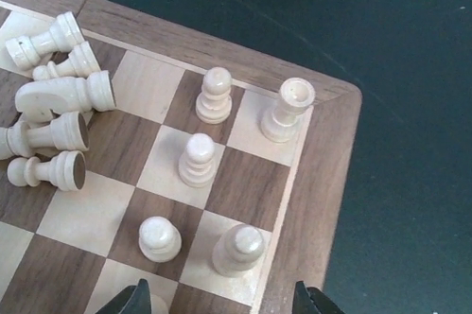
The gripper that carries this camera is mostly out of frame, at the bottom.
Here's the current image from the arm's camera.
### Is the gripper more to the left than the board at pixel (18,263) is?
No

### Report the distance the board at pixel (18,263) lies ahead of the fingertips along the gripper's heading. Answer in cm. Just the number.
3.9

